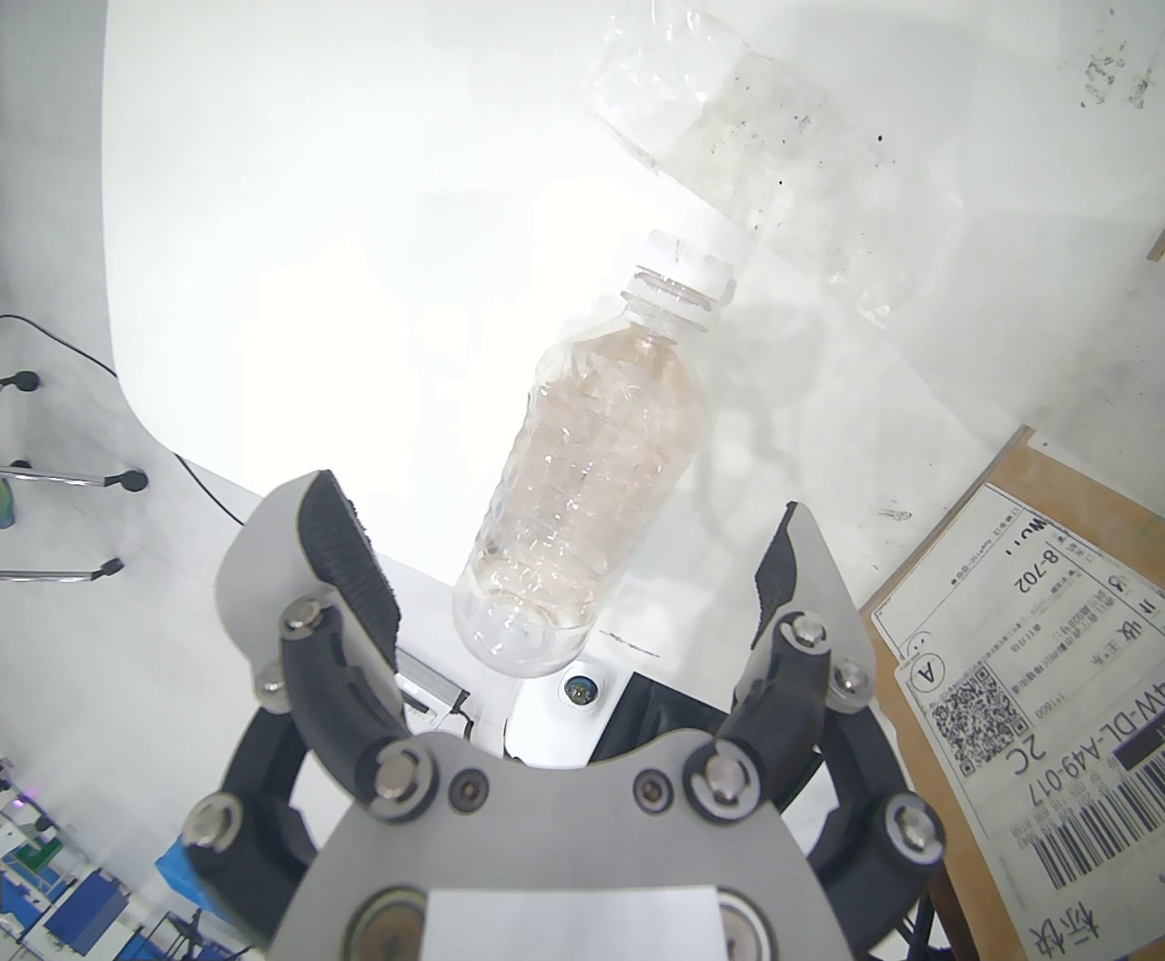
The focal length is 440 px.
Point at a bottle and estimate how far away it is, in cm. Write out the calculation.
Pixel: (616, 411)
Edge pixels: (488, 664), (695, 250)
Size in pixels = √((695 − 488)² + (664 − 250)²) = 463 px
True size ≈ 17.4 cm
Distance from the camera = focal length × true size / size in pixels = 440 × 17.4 / 463 = 16.5 cm
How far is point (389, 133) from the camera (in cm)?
16.8
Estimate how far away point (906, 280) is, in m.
0.15
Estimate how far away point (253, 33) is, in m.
0.16
